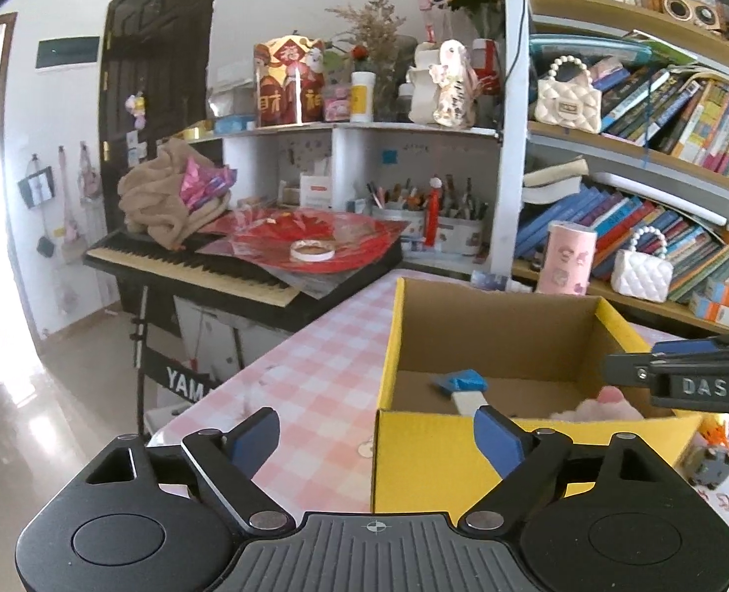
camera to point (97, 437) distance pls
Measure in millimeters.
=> ~1157 mm
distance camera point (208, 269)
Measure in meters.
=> ~0.703 m
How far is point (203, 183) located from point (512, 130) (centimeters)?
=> ~82.6 cm
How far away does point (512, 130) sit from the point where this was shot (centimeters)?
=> ~57.7 cm
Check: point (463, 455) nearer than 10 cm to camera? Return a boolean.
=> False
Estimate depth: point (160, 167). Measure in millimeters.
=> ~964 mm
